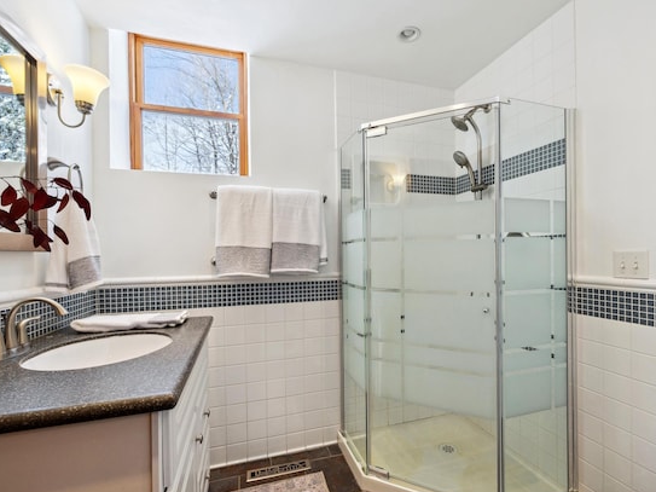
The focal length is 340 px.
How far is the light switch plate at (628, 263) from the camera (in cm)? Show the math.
Edge pixels: (612, 264), (648, 264)
Actual size ≈ 14.6 cm
Size in pixels = 648 - 612 = 36 px
Distance from the camera = focal length · actual size / size in pixels = 340 · 14.6 / 36 = 137.9 cm
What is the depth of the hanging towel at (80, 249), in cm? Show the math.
Edge pixels: (73, 200), (64, 293)
Actual size ≈ 37.5 cm
Size in pixels = √((73 - 64)² + (293 - 200)²) = 93 px
Distance from the camera = focal length · actual size / size in pixels = 340 · 37.5 / 93 = 137.1 cm
